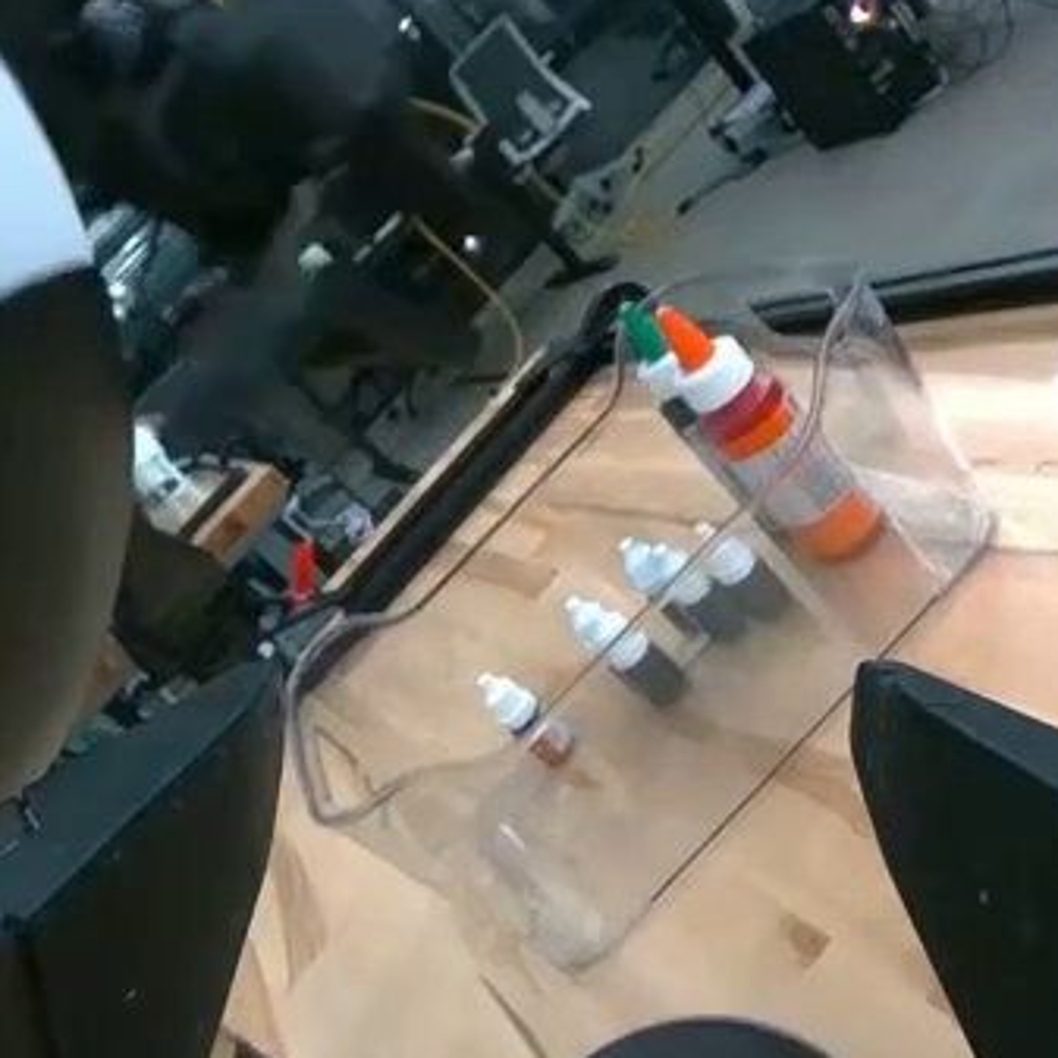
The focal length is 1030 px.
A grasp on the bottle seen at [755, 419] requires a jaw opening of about 3.2cm.
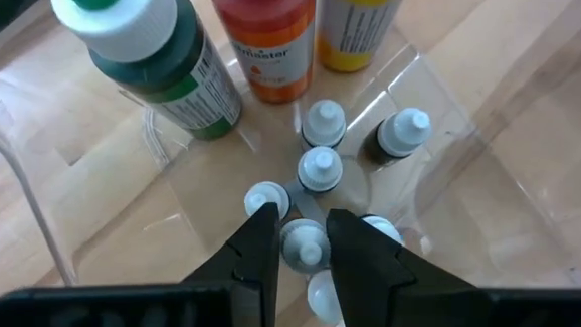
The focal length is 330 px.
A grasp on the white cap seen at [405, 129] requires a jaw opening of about 2.2cm.
